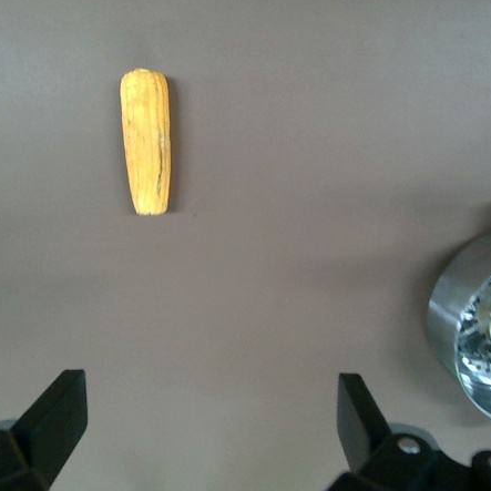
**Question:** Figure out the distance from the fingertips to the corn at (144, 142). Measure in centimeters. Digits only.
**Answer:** 33.7

